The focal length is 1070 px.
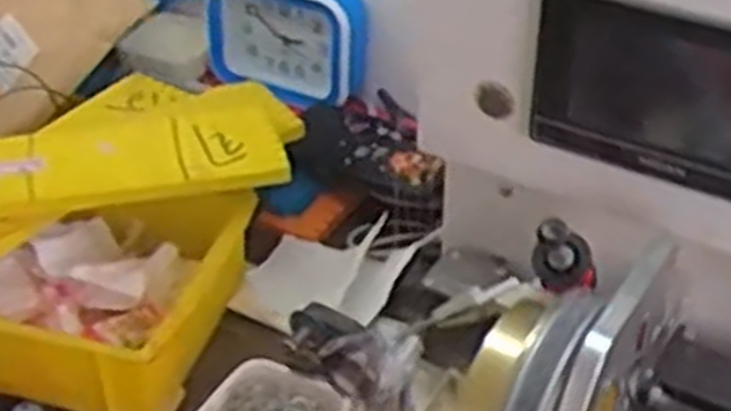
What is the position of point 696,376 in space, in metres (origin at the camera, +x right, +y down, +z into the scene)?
(0.168, 0.087, 0.539)

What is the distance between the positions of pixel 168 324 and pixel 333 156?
0.230 meters

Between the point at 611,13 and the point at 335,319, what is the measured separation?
0.211m

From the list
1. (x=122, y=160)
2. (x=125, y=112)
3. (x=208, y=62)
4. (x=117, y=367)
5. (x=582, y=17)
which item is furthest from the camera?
(x=208, y=62)

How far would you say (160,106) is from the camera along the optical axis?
2.697 ft

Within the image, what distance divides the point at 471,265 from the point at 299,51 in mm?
345

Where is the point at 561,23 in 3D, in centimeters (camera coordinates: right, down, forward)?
(9.1, -8.4, 49.8)

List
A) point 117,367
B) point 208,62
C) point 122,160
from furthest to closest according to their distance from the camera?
point 208,62 → point 122,160 → point 117,367

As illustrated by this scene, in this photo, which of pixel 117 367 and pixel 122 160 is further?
pixel 122 160

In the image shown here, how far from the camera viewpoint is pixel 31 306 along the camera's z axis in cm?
71.1

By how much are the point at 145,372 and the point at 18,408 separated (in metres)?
0.100

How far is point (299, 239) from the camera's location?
80.5 cm

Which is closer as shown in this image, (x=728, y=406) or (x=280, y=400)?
(x=728, y=406)

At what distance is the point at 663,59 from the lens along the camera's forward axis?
1.684ft

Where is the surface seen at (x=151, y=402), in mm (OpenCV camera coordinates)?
(-131, 121, 658)

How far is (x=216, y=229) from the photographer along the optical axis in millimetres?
746

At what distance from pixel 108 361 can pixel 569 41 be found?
0.321 m

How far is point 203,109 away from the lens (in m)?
0.796

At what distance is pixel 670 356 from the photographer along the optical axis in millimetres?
555

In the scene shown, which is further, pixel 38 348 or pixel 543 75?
pixel 38 348

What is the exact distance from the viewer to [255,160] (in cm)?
73.2

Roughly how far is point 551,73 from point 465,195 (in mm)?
144

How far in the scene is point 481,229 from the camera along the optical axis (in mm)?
661
